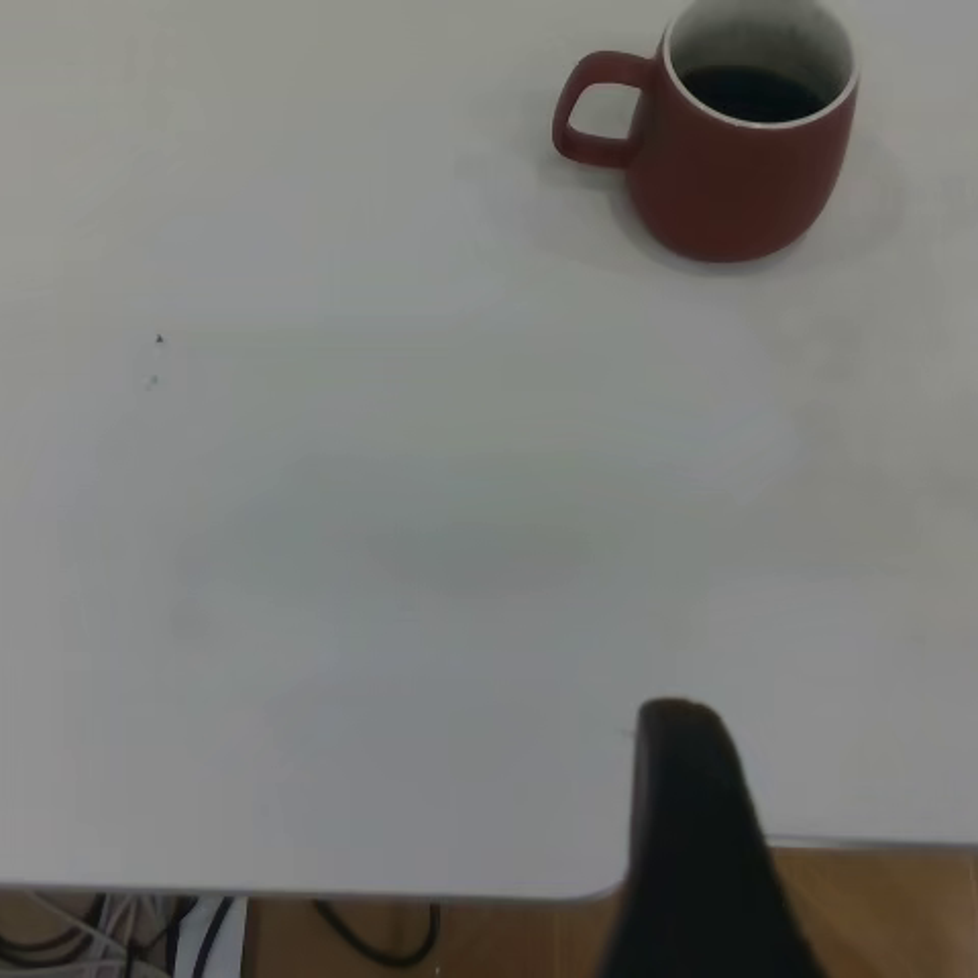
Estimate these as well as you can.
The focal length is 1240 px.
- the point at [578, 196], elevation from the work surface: 0 millimeters.
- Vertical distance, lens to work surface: 468 millimeters.
